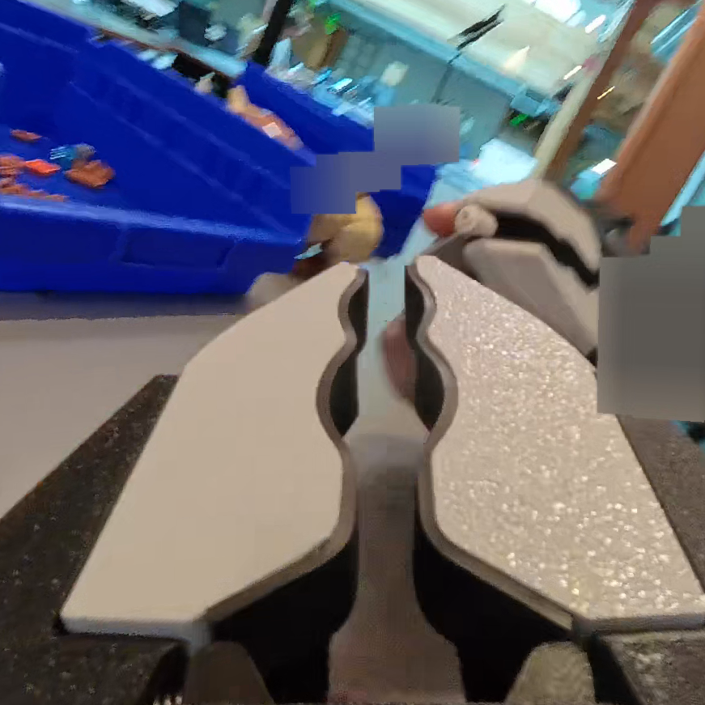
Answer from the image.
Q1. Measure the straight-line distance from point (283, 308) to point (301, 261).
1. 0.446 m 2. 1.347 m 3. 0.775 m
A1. 1

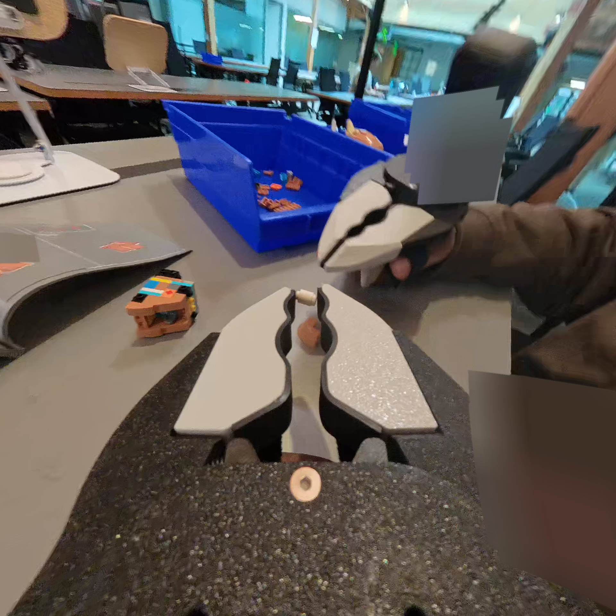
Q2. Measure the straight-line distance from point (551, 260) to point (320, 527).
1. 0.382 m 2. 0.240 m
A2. 1

